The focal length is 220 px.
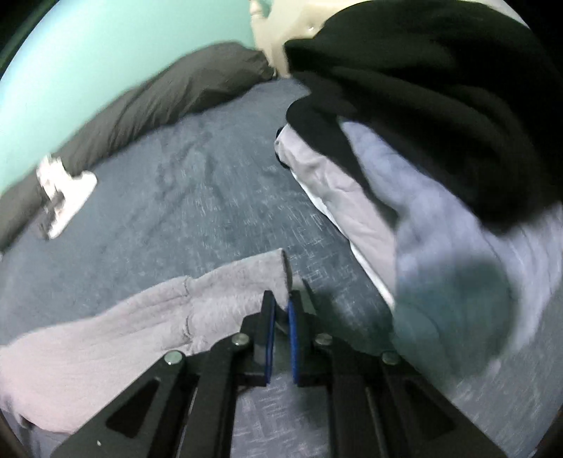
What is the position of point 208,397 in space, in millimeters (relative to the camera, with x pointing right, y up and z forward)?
(-20, -44, 47)

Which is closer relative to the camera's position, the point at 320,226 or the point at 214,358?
the point at 214,358

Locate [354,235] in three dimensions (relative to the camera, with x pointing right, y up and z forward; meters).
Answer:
(0.057, 0.006, 0.162)

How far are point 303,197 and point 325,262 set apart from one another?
0.113 meters

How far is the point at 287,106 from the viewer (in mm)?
525

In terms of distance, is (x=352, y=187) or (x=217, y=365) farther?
(x=352, y=187)

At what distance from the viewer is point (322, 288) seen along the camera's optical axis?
205 millimetres

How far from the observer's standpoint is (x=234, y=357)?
70 millimetres

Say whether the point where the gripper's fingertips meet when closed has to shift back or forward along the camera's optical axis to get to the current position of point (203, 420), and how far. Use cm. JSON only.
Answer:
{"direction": "back", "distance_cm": 9.1}

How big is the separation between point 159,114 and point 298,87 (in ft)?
1.659

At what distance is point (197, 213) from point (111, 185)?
1.301 ft

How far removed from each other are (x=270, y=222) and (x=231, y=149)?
254mm

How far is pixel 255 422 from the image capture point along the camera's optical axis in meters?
0.135

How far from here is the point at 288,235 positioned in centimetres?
25.7

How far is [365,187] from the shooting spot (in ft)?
0.521

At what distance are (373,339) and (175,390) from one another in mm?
166

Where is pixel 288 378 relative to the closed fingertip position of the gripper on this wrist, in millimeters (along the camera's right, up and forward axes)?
(5, -78, 30)

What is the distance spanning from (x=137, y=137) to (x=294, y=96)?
0.589m

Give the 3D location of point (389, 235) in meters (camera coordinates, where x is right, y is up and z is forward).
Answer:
(0.074, 0.005, 0.136)

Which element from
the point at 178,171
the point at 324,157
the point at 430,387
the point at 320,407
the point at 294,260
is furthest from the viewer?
the point at 178,171

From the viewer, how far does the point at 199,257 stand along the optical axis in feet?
0.861

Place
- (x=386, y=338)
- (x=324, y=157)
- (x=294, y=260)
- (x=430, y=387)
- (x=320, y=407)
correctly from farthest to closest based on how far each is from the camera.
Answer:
(x=294, y=260) > (x=324, y=157) > (x=386, y=338) > (x=320, y=407) > (x=430, y=387)

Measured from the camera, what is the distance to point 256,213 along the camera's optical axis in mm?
294

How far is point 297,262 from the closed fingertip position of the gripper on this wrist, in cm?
10.2

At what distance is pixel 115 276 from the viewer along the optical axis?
26.7 cm

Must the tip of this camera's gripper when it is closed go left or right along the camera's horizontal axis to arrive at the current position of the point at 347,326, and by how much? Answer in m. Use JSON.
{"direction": "right", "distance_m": 0.058}
